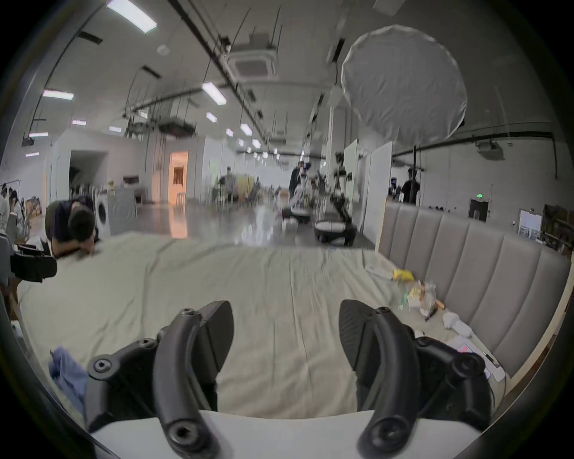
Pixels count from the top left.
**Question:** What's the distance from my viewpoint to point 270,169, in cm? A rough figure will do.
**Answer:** 696 centimeters

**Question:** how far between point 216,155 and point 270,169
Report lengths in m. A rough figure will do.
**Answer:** 2.57 meters

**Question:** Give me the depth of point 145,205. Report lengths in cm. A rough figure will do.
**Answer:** 547 centimeters

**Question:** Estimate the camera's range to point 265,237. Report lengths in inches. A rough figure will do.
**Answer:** 122 inches

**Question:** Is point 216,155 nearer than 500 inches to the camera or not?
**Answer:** yes

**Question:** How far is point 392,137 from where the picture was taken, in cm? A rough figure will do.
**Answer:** 94 centimeters

